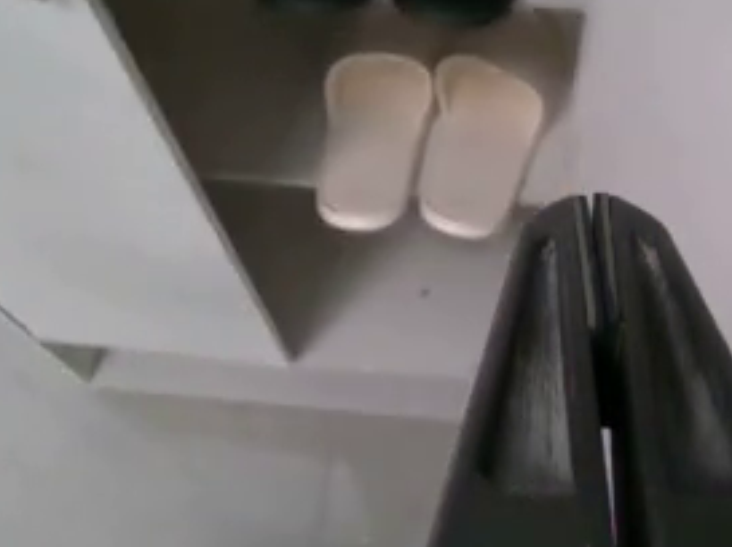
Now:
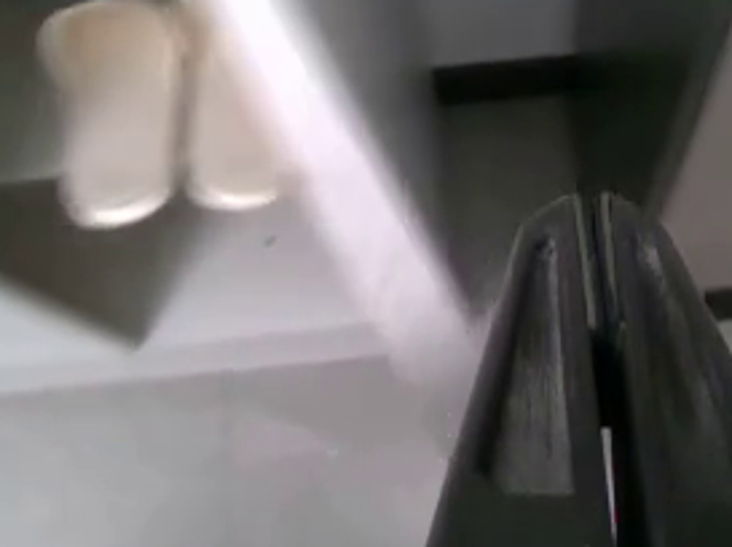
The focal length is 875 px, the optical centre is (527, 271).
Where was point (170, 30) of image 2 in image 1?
[433, 86]
